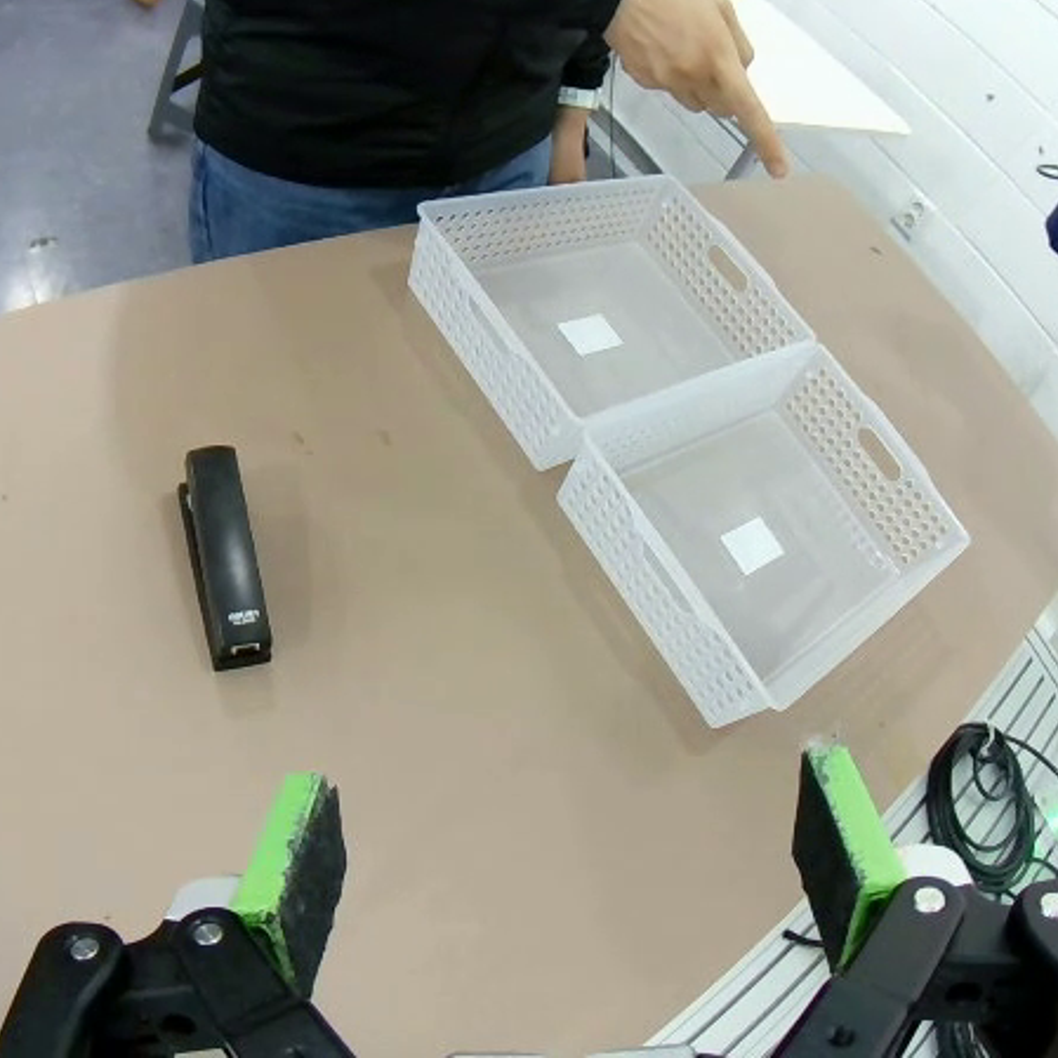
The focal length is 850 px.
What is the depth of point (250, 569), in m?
0.424
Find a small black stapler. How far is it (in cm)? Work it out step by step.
Position in the image: (215, 514)
Endpoints: (201, 448), (245, 665)
Size in pixels = sqrt((245 - 201)**2 + (665 - 448)**2) = 221 px
Actual size ~ 12.0 cm
Distance from the camera = focal length * actual size / size in pixels = 850 * 12.0 / 221 = 46.2 cm
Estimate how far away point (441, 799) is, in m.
0.450
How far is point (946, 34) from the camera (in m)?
1.719
